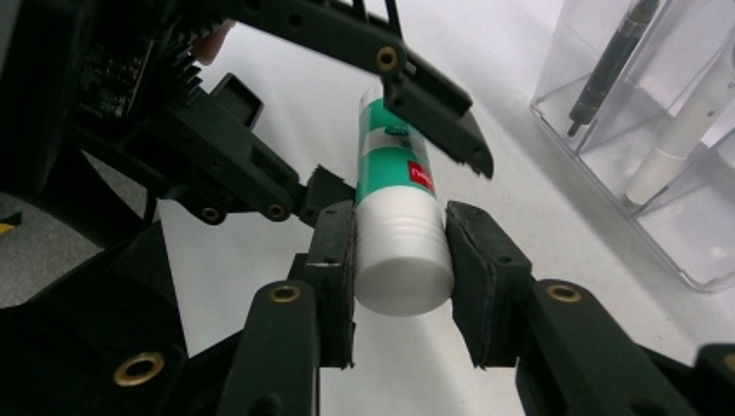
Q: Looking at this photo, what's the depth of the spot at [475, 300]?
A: The photo places the spot at [475, 300] at a depth of 73 mm.
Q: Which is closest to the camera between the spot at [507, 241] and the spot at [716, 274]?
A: The spot at [507, 241] and the spot at [716, 274] differ in depth, and the closer of them is the spot at [507, 241].
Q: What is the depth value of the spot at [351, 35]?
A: From the lens, the spot at [351, 35] is about 90 mm away.
